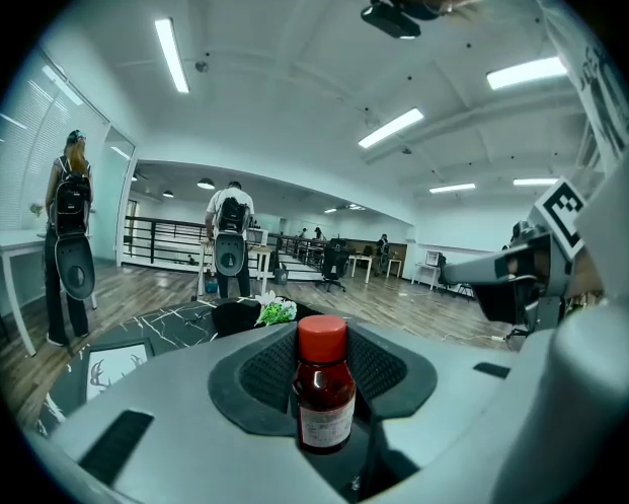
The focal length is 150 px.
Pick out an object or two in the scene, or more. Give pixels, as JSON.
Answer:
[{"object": "bottle", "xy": [323, 387]}]

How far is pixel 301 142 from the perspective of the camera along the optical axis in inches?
115.50

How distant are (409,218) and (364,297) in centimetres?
354.4

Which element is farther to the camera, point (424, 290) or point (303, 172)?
point (424, 290)

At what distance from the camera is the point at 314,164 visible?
3.145 meters

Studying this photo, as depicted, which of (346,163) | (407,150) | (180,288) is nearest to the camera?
(180,288)

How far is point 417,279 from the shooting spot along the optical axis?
4.714 m

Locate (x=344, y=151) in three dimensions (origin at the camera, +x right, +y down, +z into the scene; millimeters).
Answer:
(758, -2538, 3392)

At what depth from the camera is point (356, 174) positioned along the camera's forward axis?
3.615 metres

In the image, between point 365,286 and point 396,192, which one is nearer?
point 365,286

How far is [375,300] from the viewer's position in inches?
109.34

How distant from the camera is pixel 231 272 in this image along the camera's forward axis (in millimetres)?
1466

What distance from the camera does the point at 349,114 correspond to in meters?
2.358

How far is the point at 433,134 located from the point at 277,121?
3178 mm

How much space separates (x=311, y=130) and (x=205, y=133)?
228.1 cm

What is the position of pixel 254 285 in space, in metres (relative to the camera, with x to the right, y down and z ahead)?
(-1.082, 0.607, 2.633)

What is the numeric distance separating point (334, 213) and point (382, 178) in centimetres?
207.9

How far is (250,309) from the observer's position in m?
0.434
